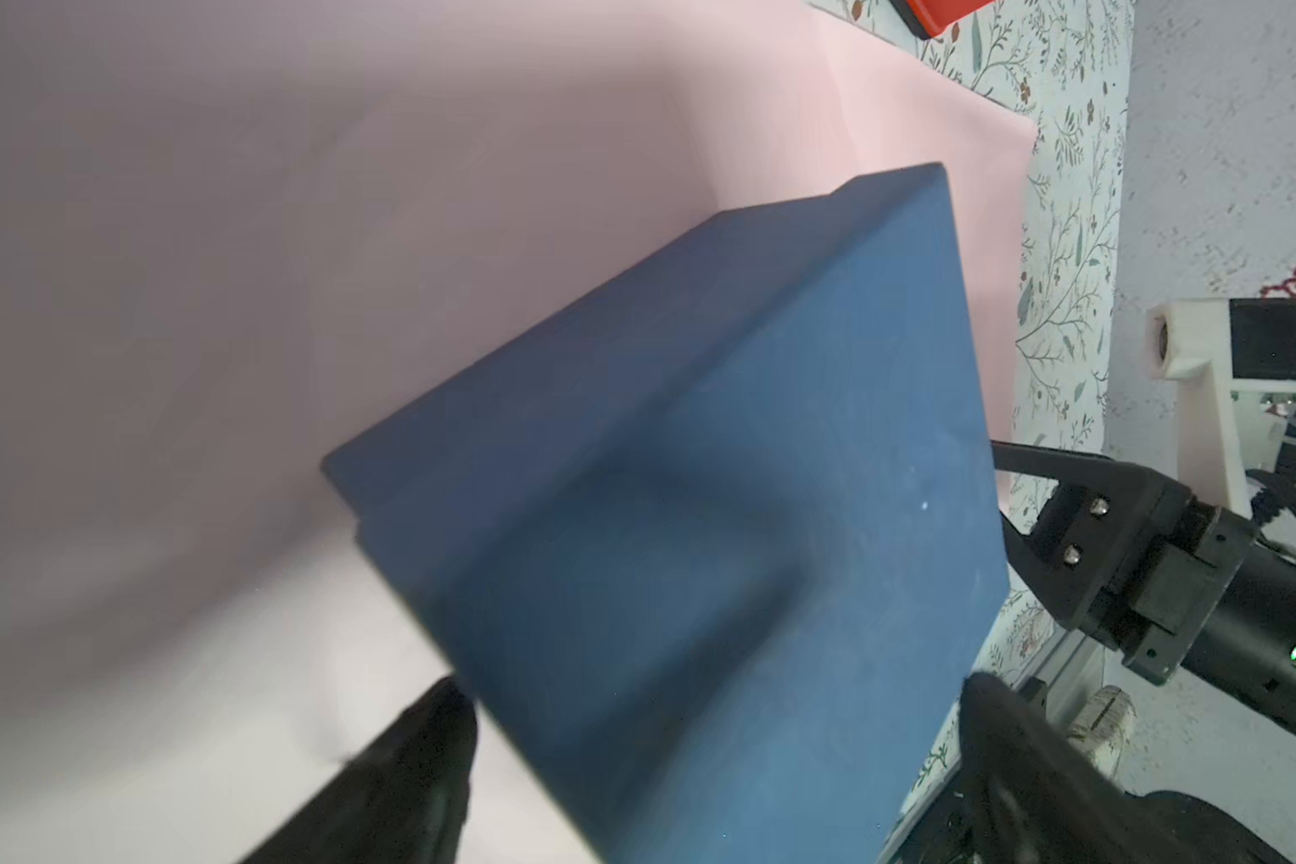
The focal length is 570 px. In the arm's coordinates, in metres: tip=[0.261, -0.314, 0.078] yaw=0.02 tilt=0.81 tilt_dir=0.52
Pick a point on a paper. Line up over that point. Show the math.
Paper: pixel (338, 114)
Spot straight below the gripper: (715, 706)
Gap right in the picture ≈ -0.034 m
Gap up in the picture ≈ 0.098 m
Picture right, in the arm's axes = (cos(yaw), sin(yaw)) = (cos(0.02), sin(0.02)) = (1.000, 0.020)
Picture up, in the arm's axes = (-sin(yaw), cos(yaw)) = (-0.020, 1.000)
Move = gap right × picture right + gap up × picture up = -0.034 × (1.000, 0.020) + 0.098 × (-0.020, 1.000) = (-0.036, 0.097) m
New position = tip + move = (0.261, -0.314) + (-0.036, 0.097) = (0.225, -0.217) m
Distance to move = √((-0.036)² + 0.097²) = 0.103 m
Lined up to begin with (within 0.02 m)? 0.103 ≥ 0.02, so no
